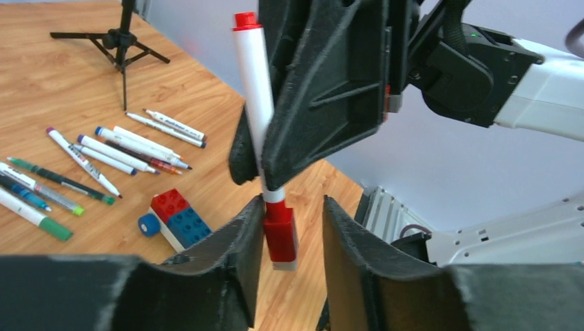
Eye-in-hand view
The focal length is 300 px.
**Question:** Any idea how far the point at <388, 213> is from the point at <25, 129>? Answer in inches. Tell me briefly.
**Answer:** About 25.2 inches, straight-line.

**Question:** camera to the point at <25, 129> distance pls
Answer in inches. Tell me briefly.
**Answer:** The depth is 14.7 inches.

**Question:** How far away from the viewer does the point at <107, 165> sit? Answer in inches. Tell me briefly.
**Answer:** It's roughly 15.6 inches from the lens.

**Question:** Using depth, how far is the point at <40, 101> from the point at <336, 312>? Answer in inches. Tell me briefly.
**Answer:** The distance is about 19.7 inches.

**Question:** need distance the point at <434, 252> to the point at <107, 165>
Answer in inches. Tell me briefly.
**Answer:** My estimate is 17.4 inches.

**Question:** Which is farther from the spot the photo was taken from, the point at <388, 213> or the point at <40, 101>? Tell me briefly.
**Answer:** The more distant is the point at <388, 213>.

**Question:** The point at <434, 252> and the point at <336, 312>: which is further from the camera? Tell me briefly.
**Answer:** Probably the point at <434, 252>.

